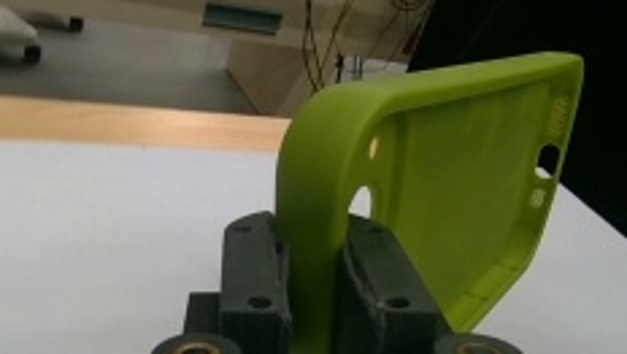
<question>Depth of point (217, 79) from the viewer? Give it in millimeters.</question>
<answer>2072mm</answer>
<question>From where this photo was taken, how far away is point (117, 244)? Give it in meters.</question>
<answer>0.305m</answer>
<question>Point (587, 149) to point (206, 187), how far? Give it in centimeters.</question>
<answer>97.7cm</answer>
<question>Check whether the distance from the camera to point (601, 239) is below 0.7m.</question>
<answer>Yes</answer>
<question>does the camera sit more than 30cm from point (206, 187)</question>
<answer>Yes</answer>
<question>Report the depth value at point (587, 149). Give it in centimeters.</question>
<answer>116.7cm</answer>
